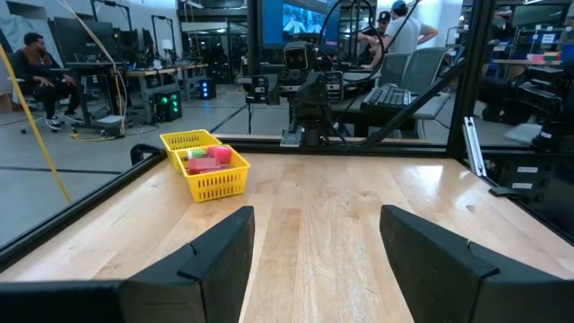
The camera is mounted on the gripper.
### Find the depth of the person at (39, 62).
That's 388.6 cm.

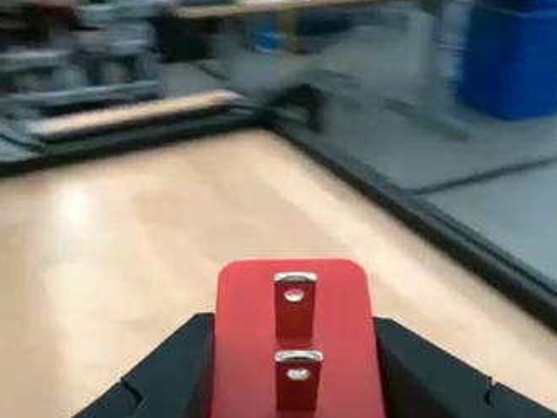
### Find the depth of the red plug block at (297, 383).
That's 7.7 cm.

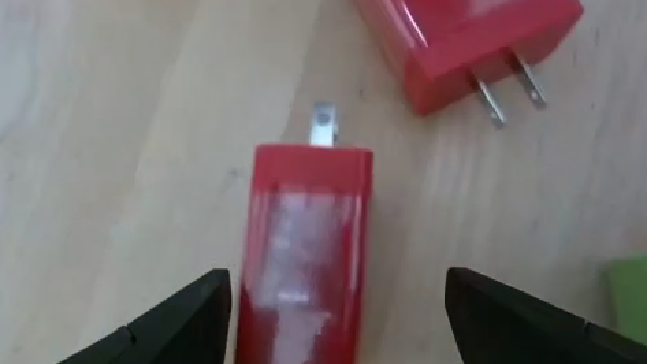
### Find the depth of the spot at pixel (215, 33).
That's 15.9 cm.

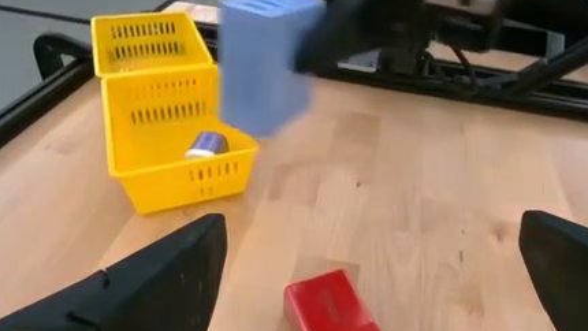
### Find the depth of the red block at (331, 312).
That's 28.1 cm.

